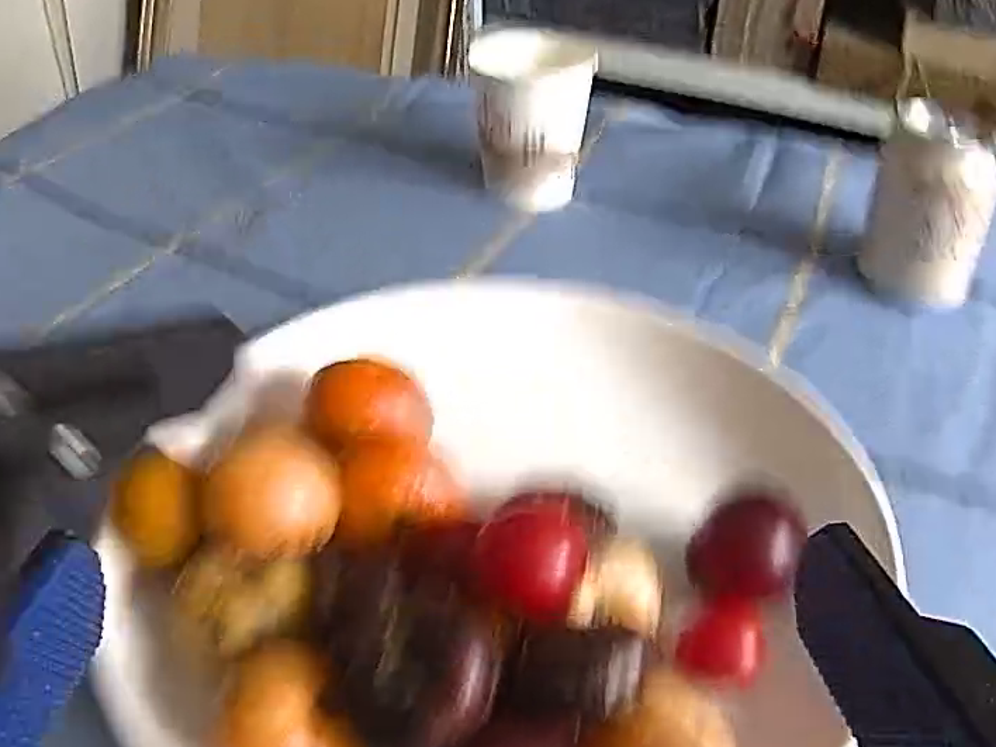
Operator: If the camera were pointing due south, would the red tomato at (529, 554) be west or east of the red fruit at (747, 549)? Return JSON.
Robot: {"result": "east"}
Operator: Turn this photo 90° to the right: does the red fruit at (747, 549) end up below or above the red tomato at (529, 554)? Return JSON.
Robot: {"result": "below"}
